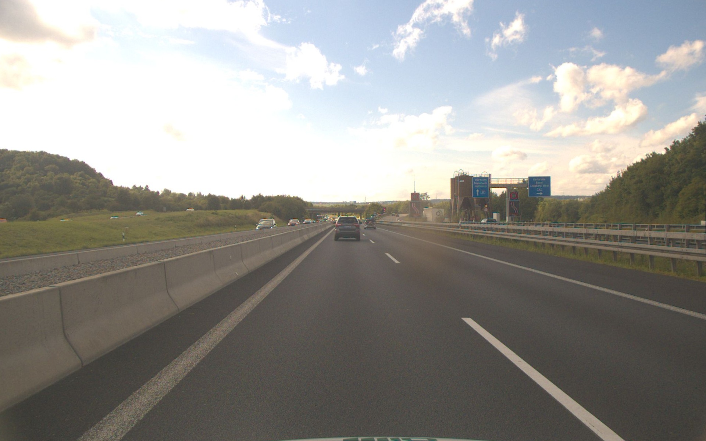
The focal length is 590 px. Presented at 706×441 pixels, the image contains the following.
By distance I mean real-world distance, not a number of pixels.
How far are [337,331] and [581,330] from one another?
3.40m

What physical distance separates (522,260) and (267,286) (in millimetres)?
12132

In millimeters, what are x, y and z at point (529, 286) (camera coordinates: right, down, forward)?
(3947, 1535, 13750)

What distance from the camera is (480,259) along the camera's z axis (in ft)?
74.2

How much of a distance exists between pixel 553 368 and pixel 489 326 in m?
2.49

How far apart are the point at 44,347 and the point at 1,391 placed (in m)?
0.95

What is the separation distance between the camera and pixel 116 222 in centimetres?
7440

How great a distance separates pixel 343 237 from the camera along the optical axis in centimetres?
4114

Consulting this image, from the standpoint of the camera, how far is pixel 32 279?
9.06 m

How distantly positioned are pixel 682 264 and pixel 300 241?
2154 cm

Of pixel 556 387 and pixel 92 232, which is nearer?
pixel 556 387

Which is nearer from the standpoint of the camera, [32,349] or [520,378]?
[32,349]

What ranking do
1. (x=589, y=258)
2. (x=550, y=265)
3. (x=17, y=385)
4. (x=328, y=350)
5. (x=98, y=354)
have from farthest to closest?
(x=589, y=258) → (x=550, y=265) → (x=328, y=350) → (x=98, y=354) → (x=17, y=385)

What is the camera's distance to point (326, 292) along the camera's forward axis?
12.5 meters

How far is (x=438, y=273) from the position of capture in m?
16.8

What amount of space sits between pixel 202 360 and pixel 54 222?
6368 centimetres

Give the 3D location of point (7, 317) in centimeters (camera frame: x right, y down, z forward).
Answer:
(-298, 81, 505)

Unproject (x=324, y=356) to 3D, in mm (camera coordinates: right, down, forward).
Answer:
(-390, 1505, 6711)

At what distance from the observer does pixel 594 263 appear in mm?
20668

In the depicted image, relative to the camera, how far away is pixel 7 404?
4.62 meters

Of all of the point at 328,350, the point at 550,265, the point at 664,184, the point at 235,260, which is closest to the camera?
the point at 328,350

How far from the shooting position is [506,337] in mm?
7831

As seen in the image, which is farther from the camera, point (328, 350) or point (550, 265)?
point (550, 265)
